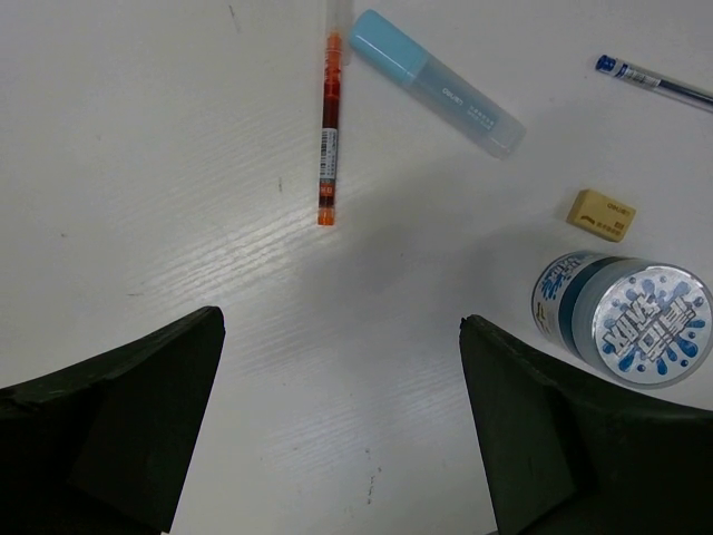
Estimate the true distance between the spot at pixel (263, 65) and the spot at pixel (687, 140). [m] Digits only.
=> 0.266
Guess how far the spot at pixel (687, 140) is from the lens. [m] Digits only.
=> 0.269
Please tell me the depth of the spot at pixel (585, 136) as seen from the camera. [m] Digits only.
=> 0.268
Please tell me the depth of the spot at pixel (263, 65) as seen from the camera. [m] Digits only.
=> 0.262
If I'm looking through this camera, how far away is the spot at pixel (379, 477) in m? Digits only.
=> 0.292
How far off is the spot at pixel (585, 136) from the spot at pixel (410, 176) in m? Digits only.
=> 0.111
